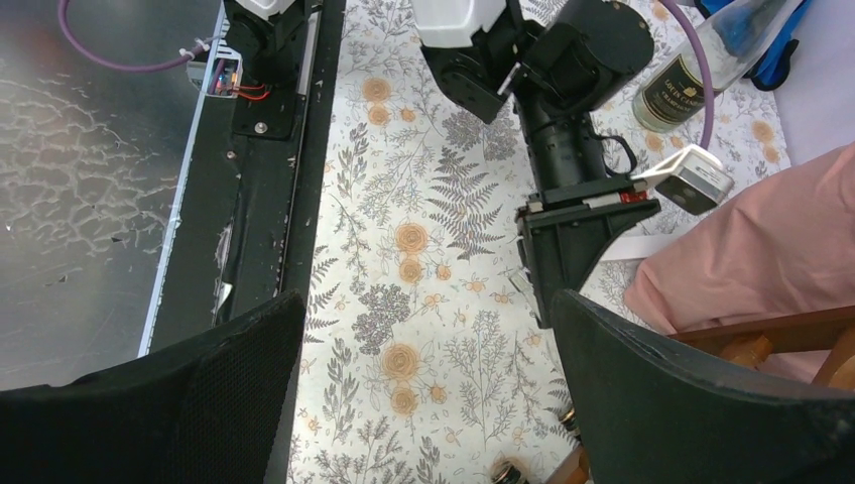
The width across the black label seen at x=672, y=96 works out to 7.2 centimetres.
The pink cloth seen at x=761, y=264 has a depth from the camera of 39.6 centimetres.
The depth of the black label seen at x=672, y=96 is 58.4 centimetres.
